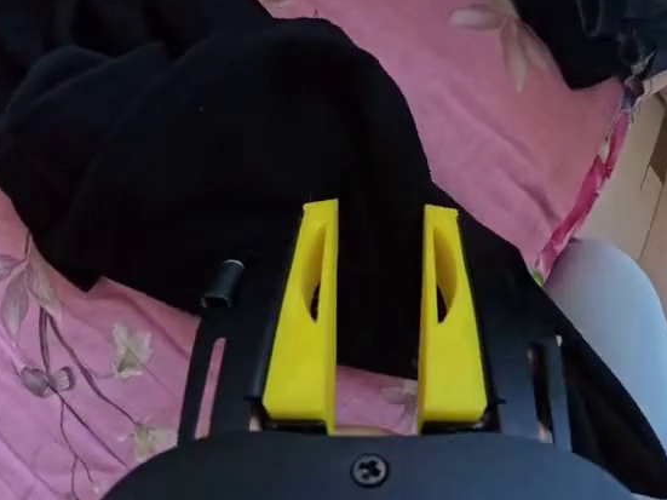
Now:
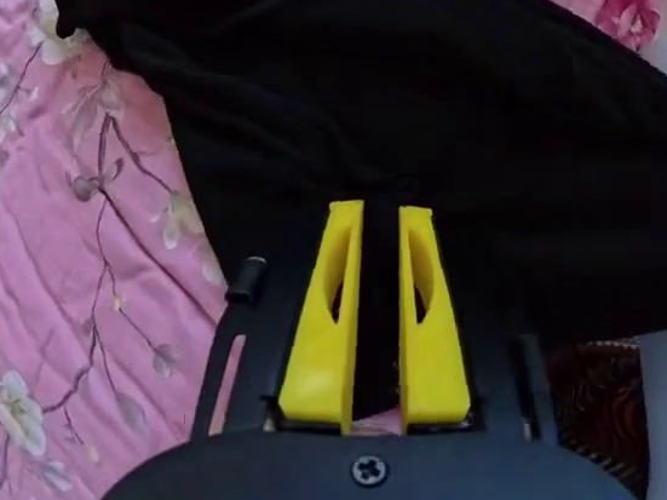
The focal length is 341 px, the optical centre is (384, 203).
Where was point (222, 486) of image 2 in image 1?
on the gripper
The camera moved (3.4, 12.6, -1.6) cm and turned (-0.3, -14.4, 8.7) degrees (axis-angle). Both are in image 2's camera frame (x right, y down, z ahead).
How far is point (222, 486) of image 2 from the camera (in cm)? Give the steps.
Same point in image 1: it moves with the camera, so can't triangulate
Estimated depth ≈ 4.1 cm
